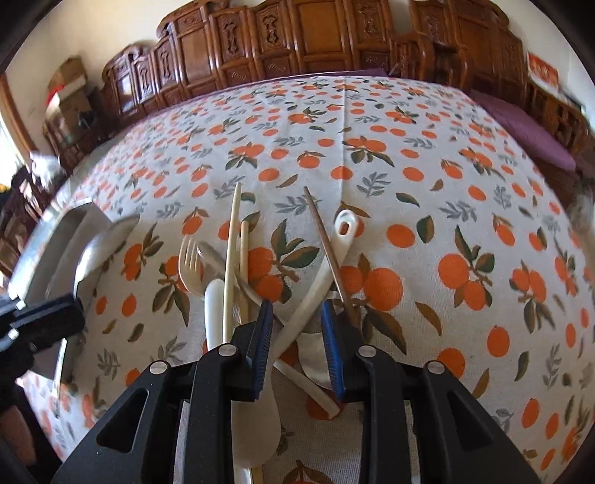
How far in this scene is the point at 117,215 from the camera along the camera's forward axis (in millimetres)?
241

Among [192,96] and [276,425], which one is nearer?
[276,425]

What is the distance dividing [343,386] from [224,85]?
1.398 metres

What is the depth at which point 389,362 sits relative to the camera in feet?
0.230

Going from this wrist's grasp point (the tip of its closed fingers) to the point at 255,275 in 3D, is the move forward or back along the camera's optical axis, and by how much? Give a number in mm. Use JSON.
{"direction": "forward", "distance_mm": 23}

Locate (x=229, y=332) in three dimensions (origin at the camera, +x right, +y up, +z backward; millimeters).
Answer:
(-37, -45, -118)

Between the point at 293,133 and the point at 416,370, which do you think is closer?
the point at 416,370

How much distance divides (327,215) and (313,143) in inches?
4.50

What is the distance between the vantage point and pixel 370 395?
0.188 feet

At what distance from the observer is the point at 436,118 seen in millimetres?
249

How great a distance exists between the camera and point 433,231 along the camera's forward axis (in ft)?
0.483

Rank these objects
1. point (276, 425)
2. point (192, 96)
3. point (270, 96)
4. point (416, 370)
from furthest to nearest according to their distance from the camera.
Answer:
point (192, 96), point (270, 96), point (276, 425), point (416, 370)

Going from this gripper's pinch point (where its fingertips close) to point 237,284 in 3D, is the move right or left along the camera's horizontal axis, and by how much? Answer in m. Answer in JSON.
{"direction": "left", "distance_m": 0.039}

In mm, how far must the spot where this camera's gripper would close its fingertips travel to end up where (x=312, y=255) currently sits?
43

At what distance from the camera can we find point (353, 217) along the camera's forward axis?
0.158 metres

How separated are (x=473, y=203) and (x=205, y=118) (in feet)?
1.506

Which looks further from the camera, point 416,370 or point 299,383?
point 299,383

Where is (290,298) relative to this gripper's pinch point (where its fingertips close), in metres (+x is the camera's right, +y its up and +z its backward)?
(-0.004, 0.007, -0.009)

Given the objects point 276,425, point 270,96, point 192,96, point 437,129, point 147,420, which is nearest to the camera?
point 147,420

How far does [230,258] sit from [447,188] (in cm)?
19.3

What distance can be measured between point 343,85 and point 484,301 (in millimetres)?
444

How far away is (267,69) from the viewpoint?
89.3 centimetres

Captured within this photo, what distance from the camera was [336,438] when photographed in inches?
3.44

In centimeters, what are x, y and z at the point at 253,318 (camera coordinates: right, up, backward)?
(-2.6, -4.1, -13.5)

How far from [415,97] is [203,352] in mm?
474

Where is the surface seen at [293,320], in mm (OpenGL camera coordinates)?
(-1, -39, -125)

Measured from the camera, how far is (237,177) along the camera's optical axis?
22.2cm
